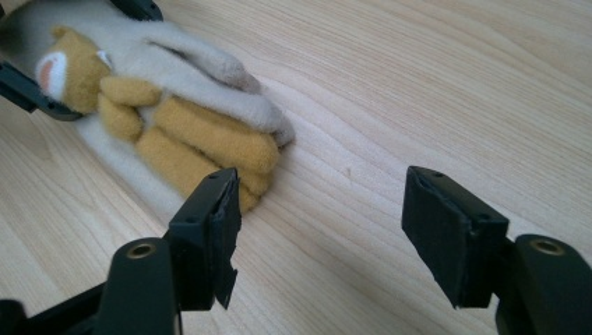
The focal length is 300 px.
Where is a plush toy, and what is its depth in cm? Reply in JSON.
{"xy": [122, 66], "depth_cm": 15.6}
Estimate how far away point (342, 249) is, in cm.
14.7
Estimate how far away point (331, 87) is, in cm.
18.7
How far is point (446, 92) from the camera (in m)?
0.177
